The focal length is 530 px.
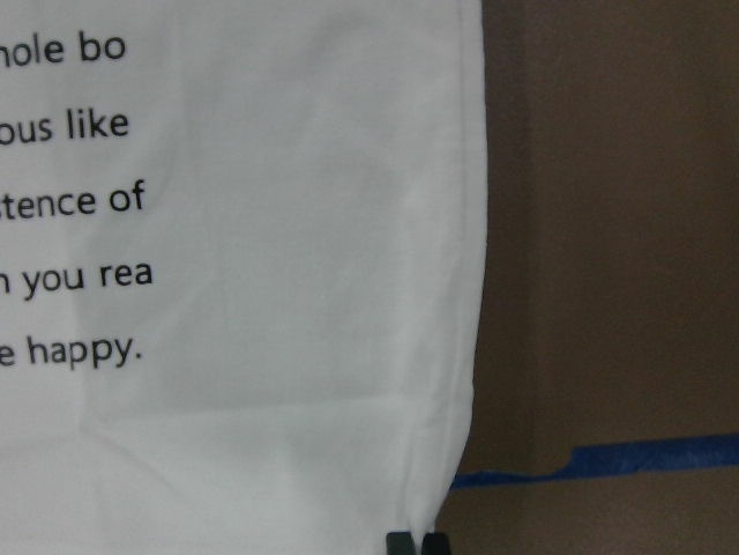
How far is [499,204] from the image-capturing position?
0.518 ft

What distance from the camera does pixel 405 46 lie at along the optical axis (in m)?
0.153

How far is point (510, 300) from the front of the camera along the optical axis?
0.160m

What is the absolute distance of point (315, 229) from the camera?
0.519 feet

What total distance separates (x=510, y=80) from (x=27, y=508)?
0.649 ft

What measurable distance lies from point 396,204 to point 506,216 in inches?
1.29

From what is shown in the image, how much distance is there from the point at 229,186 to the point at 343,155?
3.5 centimetres

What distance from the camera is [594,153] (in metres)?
0.156

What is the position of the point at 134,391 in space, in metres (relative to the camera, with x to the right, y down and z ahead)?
(-0.072, 0.035, 0.163)

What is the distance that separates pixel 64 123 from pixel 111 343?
6.7 cm

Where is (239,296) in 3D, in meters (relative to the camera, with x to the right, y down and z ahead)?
(-0.039, 0.006, 0.160)

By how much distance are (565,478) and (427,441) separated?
0.046m

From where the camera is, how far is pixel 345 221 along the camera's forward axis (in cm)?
15.8

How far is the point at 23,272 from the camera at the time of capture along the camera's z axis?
162mm

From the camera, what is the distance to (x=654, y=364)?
160 millimetres

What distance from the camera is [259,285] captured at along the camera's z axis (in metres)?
0.160

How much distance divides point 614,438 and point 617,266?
52mm

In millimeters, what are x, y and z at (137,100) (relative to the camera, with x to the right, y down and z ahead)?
(-69, -52, 157)
